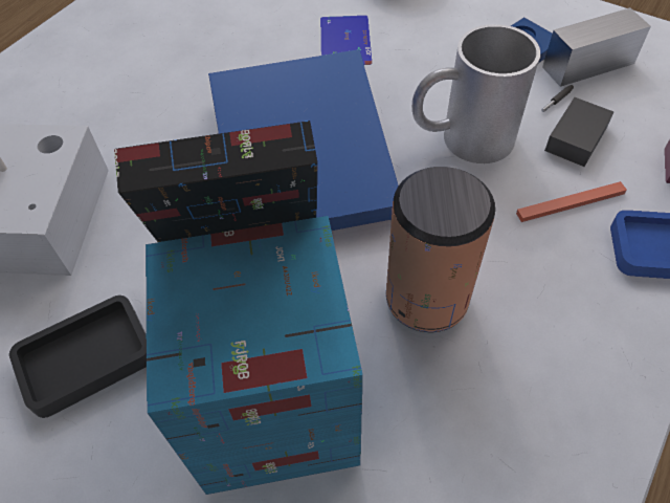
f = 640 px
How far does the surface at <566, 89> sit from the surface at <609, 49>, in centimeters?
5.7
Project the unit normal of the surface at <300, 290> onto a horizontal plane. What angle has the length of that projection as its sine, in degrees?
0
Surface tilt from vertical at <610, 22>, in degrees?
90
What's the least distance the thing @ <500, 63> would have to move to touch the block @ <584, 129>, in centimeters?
2.8
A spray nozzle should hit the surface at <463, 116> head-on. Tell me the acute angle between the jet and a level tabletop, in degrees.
0
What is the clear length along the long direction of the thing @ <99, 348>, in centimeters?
8.2
